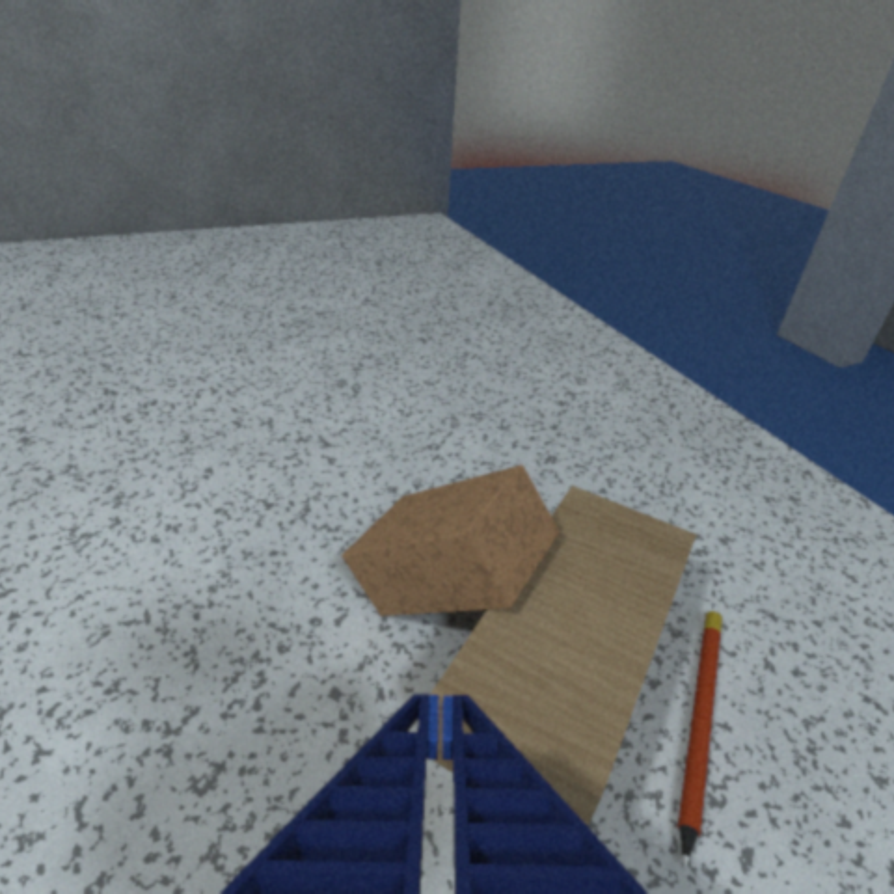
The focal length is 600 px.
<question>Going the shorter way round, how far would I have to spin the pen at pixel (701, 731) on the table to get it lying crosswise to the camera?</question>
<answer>Approximately 65 deg.</answer>
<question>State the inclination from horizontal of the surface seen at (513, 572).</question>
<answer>Approximately 52 deg.</answer>
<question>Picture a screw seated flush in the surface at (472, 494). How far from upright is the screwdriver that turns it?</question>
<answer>Approximately 38 deg.</answer>
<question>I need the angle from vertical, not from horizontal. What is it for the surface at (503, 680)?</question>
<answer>Approximately 90 deg.</answer>
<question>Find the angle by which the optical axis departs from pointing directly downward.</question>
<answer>Approximately 54 deg.</answer>
